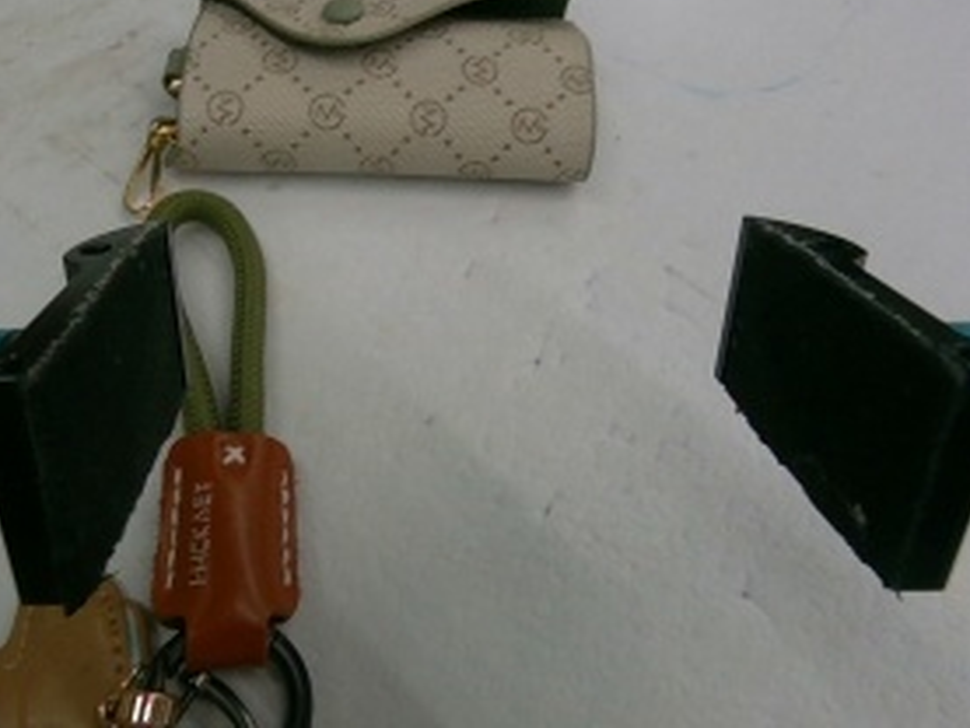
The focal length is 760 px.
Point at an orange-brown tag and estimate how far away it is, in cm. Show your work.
Position in the image: (225, 589)
Edge pixels: (216, 431), (230, 665)
Size in the image = √((230 − 216)² + (665 − 431)²) = 234 px
True size ≈ 3.9 cm
Distance = focal length × true size / size in the image = 760 × 3.9 / 234 = 12.7 cm
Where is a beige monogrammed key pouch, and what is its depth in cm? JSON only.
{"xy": [344, 75], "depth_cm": 18.1}
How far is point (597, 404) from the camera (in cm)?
15.9
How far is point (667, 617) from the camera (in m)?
0.134
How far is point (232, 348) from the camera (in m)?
0.161
